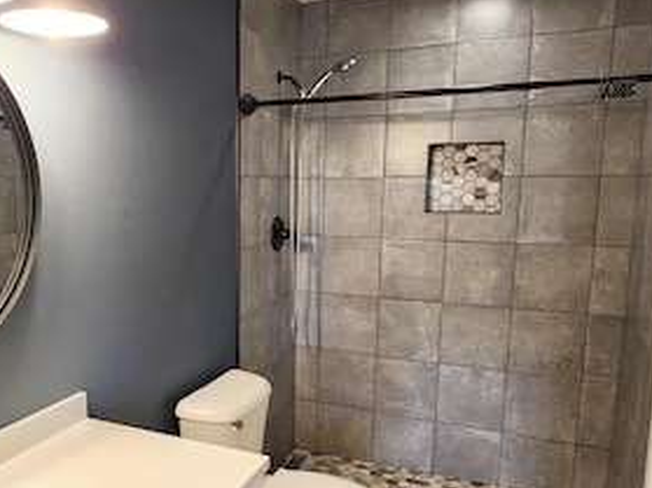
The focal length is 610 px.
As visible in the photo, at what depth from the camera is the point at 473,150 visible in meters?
2.99

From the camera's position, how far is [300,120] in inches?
122

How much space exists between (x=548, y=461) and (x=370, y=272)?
117cm

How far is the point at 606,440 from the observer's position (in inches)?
115

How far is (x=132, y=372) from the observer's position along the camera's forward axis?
182 centimetres

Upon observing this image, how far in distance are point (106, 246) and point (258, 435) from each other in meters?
0.98

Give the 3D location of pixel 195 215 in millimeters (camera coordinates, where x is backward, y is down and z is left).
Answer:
(-2181, -101, 485)

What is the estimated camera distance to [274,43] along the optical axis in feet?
9.30

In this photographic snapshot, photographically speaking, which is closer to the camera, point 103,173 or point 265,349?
point 103,173

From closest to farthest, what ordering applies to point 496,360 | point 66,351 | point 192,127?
point 66,351 → point 192,127 → point 496,360

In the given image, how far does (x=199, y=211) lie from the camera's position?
2.21m

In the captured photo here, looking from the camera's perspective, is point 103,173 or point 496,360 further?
point 496,360

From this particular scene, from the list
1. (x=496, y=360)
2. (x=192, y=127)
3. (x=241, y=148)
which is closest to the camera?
(x=192, y=127)

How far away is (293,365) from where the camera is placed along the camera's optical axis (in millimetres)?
3232

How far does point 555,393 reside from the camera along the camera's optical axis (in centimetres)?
298

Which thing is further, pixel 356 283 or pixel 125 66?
pixel 356 283

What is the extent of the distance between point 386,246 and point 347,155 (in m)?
0.48

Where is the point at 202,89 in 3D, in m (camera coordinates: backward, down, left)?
(-2.21, -0.56, 0.46)

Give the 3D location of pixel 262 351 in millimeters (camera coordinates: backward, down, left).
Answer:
(-2816, 501, 308)

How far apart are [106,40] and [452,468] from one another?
2.52 metres

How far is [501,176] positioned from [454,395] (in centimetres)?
105

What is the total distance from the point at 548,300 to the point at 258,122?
150 cm

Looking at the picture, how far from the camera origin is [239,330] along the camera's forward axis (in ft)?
8.40
